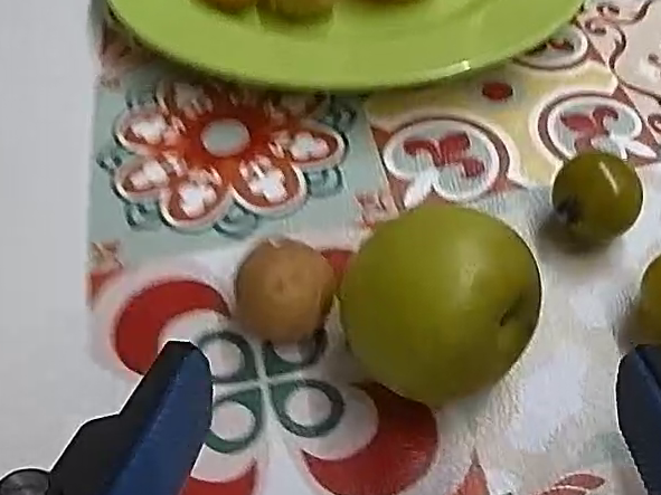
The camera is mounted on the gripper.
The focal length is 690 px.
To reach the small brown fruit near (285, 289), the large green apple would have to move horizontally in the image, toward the left.
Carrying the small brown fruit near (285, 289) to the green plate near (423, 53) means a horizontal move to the right in the frame.
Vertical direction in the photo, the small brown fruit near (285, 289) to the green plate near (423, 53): up.
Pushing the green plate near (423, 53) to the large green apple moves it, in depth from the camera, closer
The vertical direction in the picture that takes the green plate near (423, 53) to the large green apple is down.
